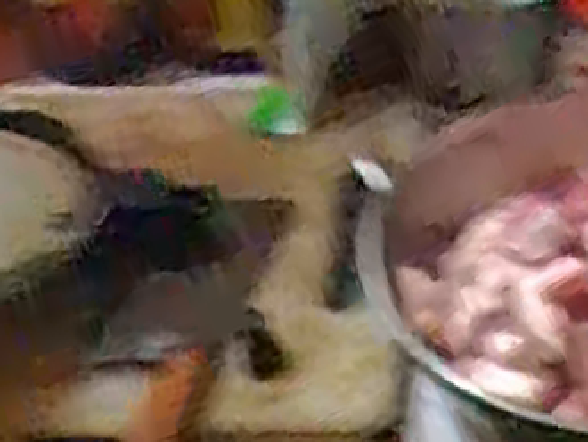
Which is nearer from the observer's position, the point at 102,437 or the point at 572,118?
the point at 102,437

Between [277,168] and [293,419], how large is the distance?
0.223 metres

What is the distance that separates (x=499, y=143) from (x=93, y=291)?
297mm

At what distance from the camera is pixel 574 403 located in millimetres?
792

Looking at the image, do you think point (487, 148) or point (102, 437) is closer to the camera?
point (102, 437)

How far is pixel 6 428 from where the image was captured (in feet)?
2.764

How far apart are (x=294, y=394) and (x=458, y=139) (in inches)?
8.58

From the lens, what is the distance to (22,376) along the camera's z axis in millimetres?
849

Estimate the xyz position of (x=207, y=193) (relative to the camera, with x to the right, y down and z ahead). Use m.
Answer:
(-0.060, -0.019, 0.978)

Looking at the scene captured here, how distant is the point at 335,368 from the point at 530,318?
0.124 meters

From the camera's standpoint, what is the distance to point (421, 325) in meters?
0.870

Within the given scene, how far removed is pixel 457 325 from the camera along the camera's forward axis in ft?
2.825

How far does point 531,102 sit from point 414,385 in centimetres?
23.9

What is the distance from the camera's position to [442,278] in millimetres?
879

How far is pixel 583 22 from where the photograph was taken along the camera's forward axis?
1011 mm

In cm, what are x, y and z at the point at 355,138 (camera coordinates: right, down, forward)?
(4.3, -5.8, 96.7)

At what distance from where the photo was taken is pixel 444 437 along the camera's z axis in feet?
2.619

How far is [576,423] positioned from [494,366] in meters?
0.059

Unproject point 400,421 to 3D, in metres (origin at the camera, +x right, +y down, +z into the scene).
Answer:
(0.062, 0.116, 0.798)

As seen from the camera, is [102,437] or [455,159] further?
[455,159]

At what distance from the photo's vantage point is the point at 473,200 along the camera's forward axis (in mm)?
968
